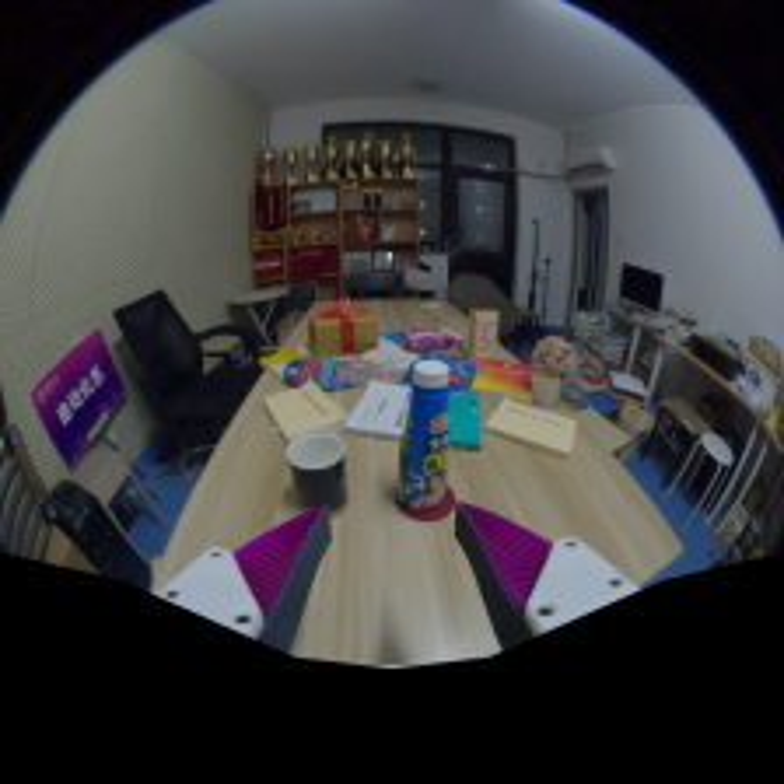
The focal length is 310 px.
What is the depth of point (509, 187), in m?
2.884
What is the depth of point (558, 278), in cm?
340.7
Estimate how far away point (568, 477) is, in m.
0.472
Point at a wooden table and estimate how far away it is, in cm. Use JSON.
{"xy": [379, 579], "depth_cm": 32.1}
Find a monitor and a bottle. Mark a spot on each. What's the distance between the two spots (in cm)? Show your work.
Monitor: pixel (642, 299), depth ≈ 194.5 cm
Bottle: pixel (428, 435), depth ≈ 36.5 cm
Offset in the image plane ≈ 235.8 cm
Depth offset = 194.5 - 36.5 = 158.0 cm
Distance = √(offset in the image plane² + depth offset²) = √(235.8² + 158.0²) = 283.8 cm
